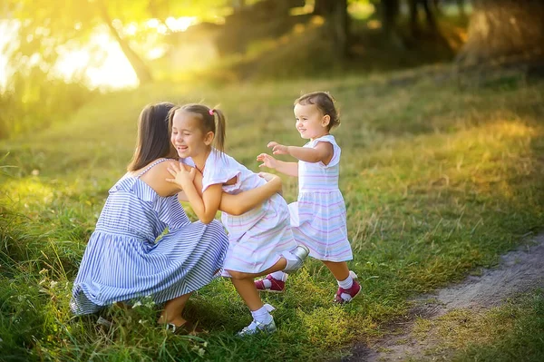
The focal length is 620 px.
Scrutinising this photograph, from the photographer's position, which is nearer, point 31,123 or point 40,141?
point 40,141

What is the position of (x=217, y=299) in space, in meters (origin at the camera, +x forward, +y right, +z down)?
(4.03, -0.36, 0.77)

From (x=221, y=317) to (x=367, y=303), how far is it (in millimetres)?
947

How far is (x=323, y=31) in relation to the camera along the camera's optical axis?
16828mm

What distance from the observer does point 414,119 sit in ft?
30.5

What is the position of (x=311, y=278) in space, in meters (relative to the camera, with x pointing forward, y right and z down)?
(4.34, 0.28, 0.68)

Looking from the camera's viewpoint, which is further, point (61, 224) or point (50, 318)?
point (61, 224)

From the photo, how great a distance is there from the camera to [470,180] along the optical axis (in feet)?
21.2

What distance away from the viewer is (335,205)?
3.97m

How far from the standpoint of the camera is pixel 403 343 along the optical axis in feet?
11.5

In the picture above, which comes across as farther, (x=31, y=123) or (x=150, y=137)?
(x=31, y=123)

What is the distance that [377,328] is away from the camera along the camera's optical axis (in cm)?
372

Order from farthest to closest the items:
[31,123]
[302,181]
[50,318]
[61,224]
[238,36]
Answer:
[238,36] → [31,123] → [61,224] → [302,181] → [50,318]

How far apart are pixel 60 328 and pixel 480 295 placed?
2.62 meters

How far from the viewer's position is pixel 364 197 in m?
6.07

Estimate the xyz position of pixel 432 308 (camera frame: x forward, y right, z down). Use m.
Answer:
(3.97, 1.02, 0.81)

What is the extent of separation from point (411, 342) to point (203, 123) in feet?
5.56

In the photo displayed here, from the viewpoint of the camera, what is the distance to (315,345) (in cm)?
352

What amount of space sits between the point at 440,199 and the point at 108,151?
5.05 m

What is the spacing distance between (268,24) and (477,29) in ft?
25.5

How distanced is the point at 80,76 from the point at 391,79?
920 cm

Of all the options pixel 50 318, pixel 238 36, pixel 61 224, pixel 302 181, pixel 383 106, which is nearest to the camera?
pixel 50 318

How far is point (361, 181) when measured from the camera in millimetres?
6582
